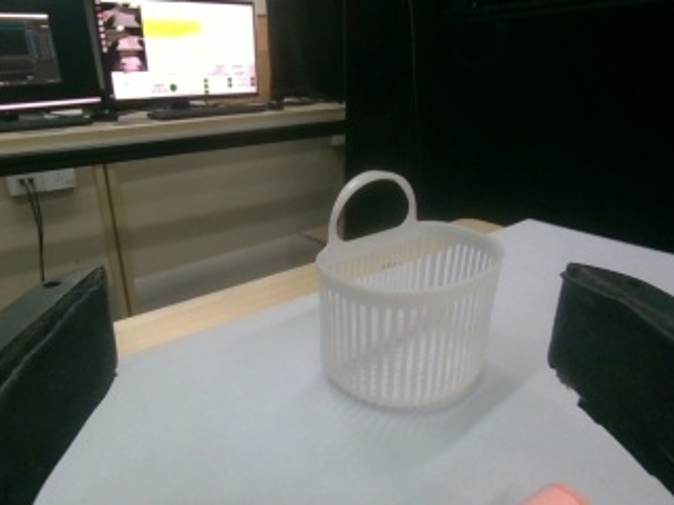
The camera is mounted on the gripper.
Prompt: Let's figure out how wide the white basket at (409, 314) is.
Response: roughly 11.4 cm

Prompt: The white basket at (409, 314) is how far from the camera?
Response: roughly 26.5 cm

